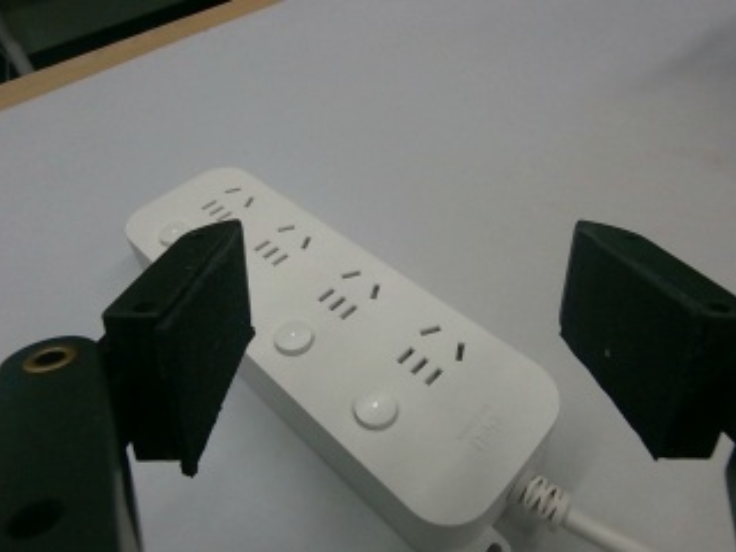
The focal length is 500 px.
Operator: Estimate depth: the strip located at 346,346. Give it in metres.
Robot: 0.181 metres.
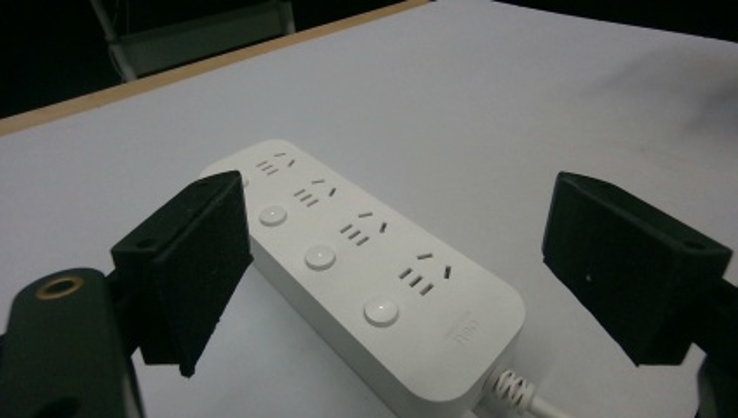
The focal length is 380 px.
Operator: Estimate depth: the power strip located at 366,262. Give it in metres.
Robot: 0.180 metres.
